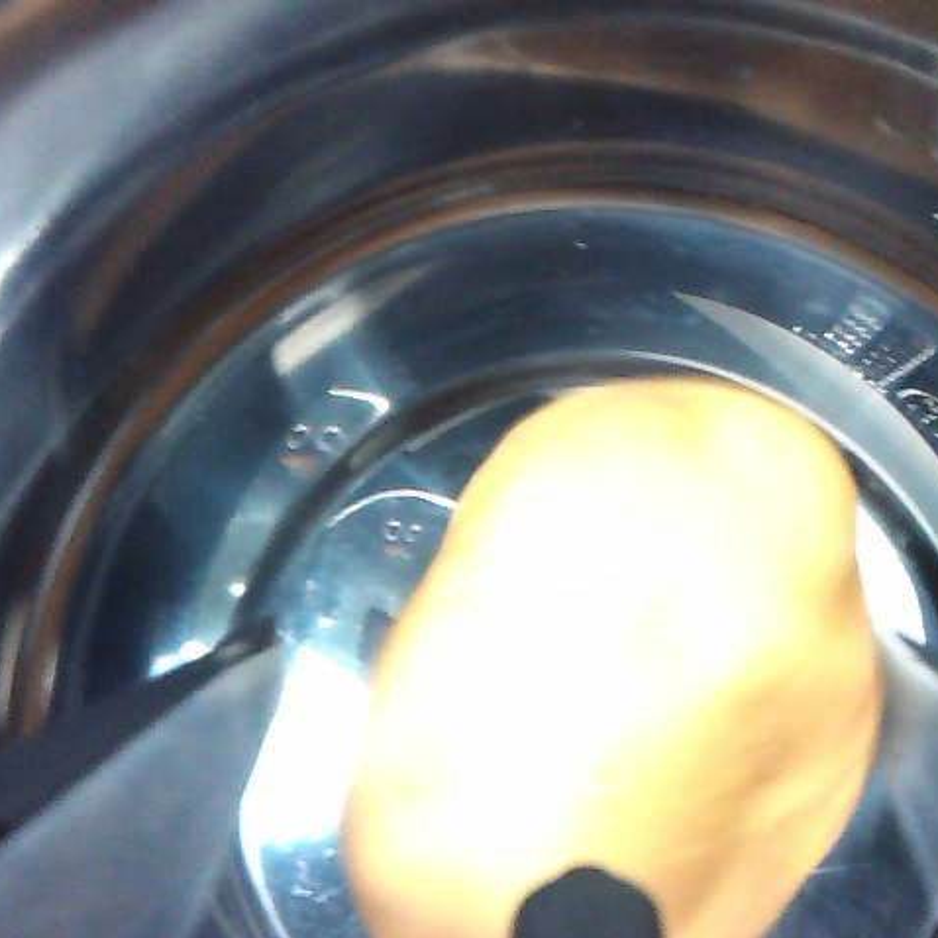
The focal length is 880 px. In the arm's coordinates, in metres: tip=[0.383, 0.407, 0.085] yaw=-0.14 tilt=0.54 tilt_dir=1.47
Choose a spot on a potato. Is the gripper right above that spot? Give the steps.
Potato: pixel (615, 666)
Going straight down, the gripper lands at: (572, 639)
Error right in the image ≈ 0.004 m
Error up in the image ≈ -0.001 m
Image right, in the arm's axes = (cos(yaw), sin(yaw)) = (cos(-0.14), sin(-0.14)) = (0.990, -0.140)
Image up, in the arm's axes = (-sin(yaw), cos(yaw)) = (0.140, 0.990)
Move = error right · image right + error up · image up = 0.004 · (0.990, -0.140) + (-0.001) · (0.140, 0.990) = (0.004, -0.002) m
Target = tip + move = (0.383, 0.407) + (0.004, -0.002) = (0.387, 0.405) m
Distance to move = √(0.004² + (-0.002)²) = 0.004 m
Lined up (within 0.02 m)? 0.004 < 0.02, so yes
